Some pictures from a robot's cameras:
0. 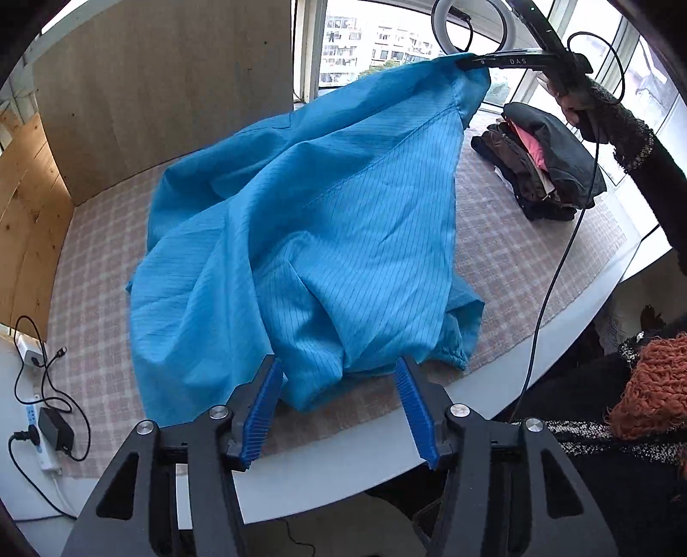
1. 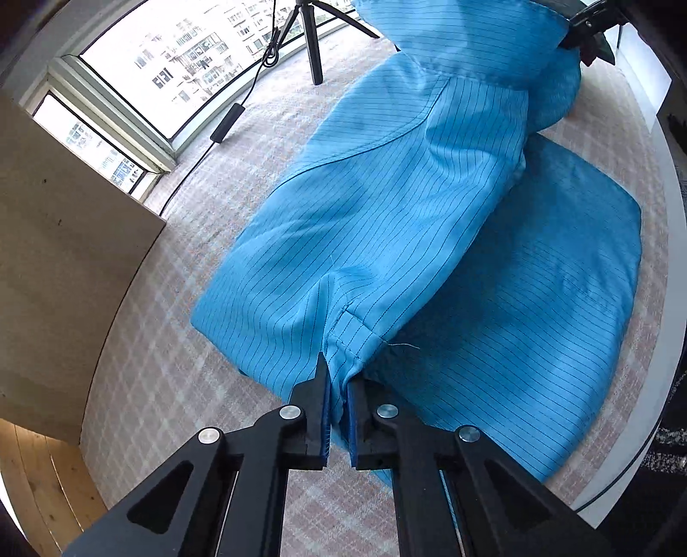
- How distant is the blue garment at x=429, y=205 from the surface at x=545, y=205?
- Around 11.2 cm.
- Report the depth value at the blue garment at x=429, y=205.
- Around 13.7 cm.
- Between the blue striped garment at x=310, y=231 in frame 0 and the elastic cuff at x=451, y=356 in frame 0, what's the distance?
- Around 22.0 cm.
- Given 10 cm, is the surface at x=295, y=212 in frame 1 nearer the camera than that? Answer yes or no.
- No.
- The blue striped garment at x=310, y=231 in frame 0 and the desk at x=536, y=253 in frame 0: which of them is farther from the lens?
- The desk.
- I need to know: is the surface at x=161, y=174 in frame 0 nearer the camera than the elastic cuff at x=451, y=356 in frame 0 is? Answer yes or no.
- No.
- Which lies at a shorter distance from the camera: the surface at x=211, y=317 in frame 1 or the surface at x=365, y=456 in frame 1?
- The surface at x=365, y=456 in frame 1.
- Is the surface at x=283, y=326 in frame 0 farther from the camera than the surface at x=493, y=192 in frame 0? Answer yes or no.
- No.
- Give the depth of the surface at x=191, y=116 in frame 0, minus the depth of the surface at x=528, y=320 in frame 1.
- 21.4 cm.
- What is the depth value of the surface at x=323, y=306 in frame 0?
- Around 23.0 cm.
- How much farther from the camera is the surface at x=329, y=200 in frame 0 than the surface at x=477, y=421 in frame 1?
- 13.3 cm.
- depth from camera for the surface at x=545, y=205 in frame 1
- Around 15.4 cm.
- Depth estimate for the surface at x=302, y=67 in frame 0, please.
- Around 43.7 cm.
